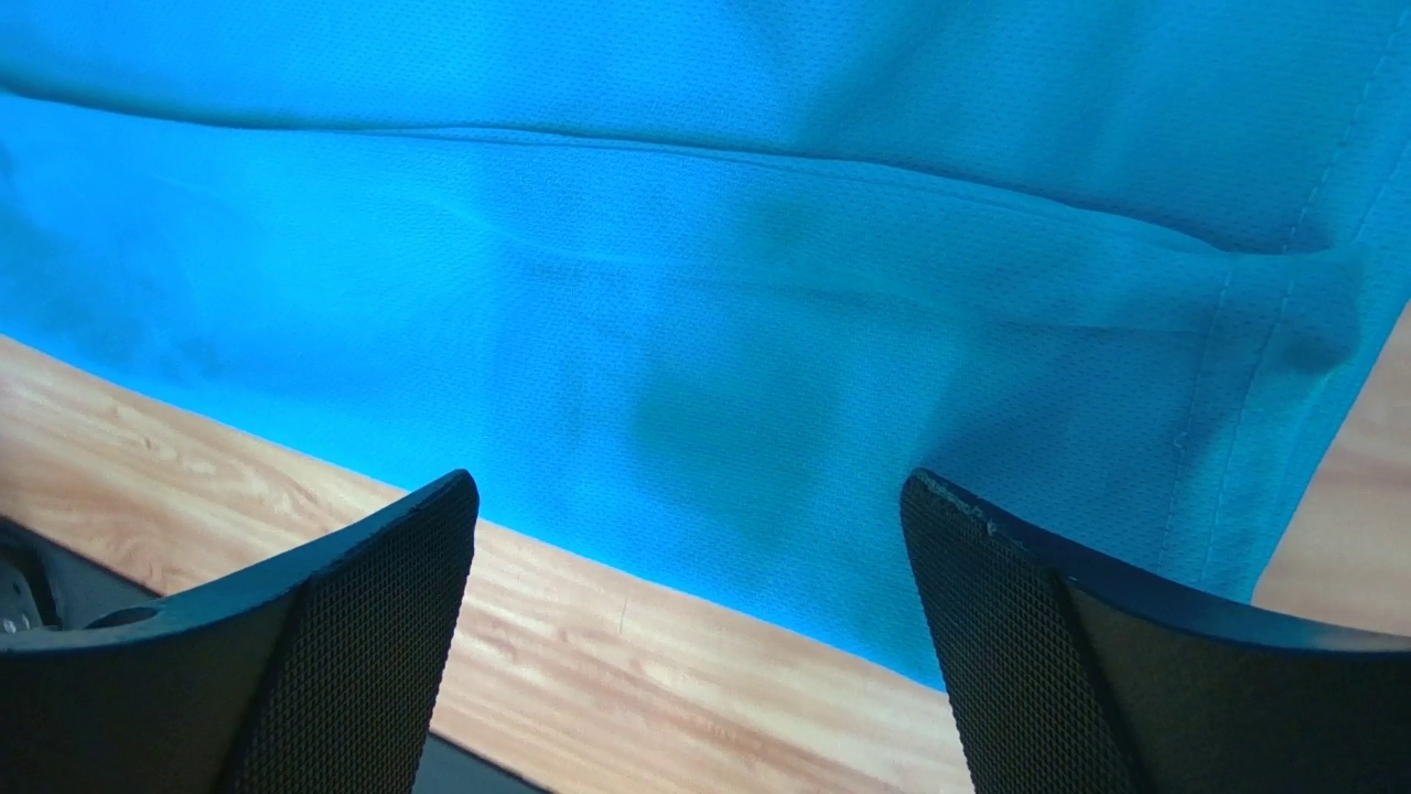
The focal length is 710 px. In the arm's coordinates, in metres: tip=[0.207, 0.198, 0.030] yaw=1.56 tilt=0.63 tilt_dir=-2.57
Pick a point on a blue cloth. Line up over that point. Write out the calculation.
Blue cloth: pixel (684, 260)
Where the gripper would land: (726, 439)
Offset right in the image ≈ -0.009 m
Offset up in the image ≈ 0.041 m
Image right, in the arm's axes = (cos(yaw), sin(yaw)) = (cos(1.56), sin(1.56)) = (0.011, 1.000)
Image up, in the arm's axes = (-sin(yaw), cos(yaw)) = (-1.000, 0.011)
Move = offset right × image right + offset up × image up = -0.009 × (0.011, 1.000) + 0.041 × (-1.000, 0.011) = (-0.041, -0.009) m
Goal = tip + move = (0.207, 0.198) + (-0.041, -0.009) = (0.166, 0.189) m
Length of the move = √((-0.041)² + (-0.009)²) = 0.042 m
Lined up already (within 0.02 m)? 0.042 ≥ 0.02, so no
